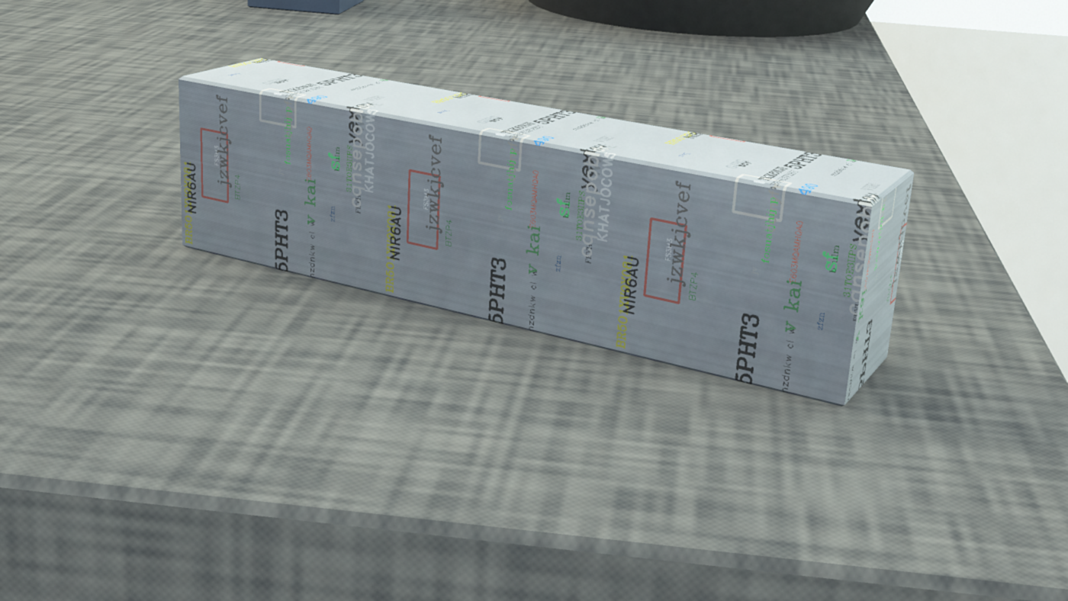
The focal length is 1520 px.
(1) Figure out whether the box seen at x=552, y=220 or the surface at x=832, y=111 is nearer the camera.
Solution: The box seen at x=552, y=220.
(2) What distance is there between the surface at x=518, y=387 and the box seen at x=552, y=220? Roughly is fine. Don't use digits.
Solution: Forty-five millimetres.
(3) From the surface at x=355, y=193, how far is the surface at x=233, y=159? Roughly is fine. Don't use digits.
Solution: Thirty-nine millimetres.
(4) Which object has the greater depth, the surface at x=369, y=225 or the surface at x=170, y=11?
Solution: The surface at x=170, y=11.
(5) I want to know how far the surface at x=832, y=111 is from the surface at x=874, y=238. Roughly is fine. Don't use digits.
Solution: Three hundred thirteen millimetres.
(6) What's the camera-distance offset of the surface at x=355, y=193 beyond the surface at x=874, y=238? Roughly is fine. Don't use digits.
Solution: Fifty-five millimetres.
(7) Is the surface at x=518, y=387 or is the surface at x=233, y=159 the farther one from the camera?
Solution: The surface at x=233, y=159.
